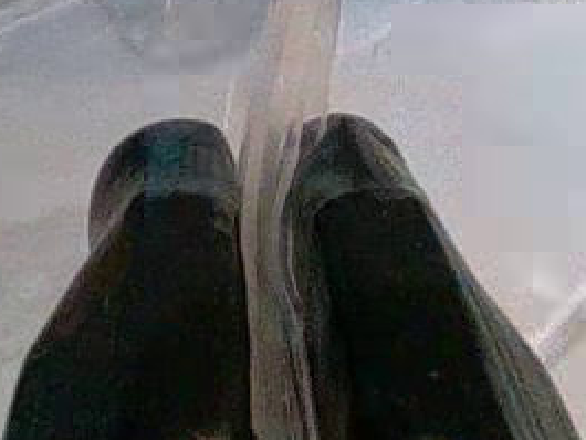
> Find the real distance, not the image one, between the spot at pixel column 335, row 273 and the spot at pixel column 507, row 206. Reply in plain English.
roughly 12.8 cm
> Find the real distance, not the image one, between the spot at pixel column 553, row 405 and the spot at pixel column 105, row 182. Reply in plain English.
roughly 4.4 cm
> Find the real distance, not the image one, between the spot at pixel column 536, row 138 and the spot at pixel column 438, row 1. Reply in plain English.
roughly 7.9 cm
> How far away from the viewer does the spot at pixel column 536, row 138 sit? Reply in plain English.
Somewhere near 20.7 cm.
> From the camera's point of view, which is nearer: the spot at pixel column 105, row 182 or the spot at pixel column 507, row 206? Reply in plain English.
The closer one is the spot at pixel column 105, row 182.
